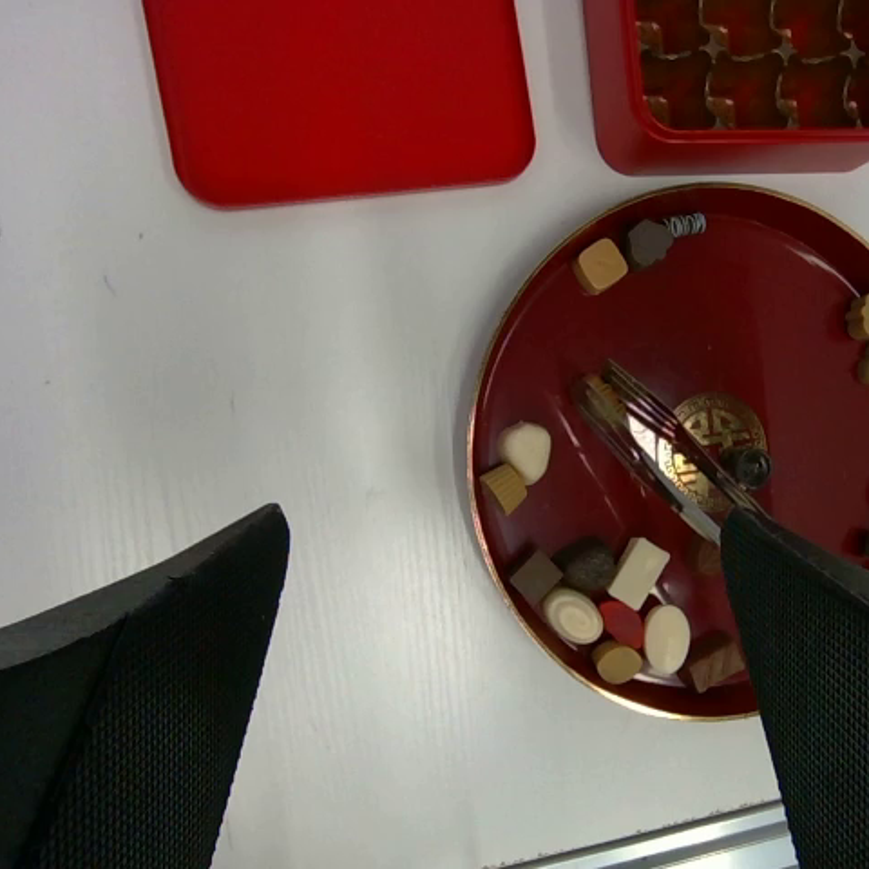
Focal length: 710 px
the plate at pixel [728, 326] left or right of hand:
right
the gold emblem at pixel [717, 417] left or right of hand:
right
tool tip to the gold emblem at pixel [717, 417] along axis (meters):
0.19
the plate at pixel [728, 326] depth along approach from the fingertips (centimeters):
24
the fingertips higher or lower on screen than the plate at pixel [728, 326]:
lower
